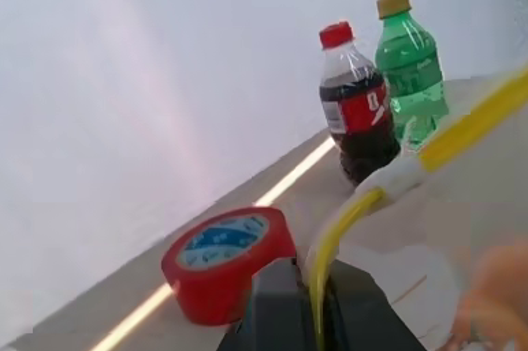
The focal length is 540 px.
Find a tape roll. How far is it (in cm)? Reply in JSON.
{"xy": [211, 265], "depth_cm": 41.0}
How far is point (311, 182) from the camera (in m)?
0.60
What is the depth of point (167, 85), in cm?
79.7
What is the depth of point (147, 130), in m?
0.79
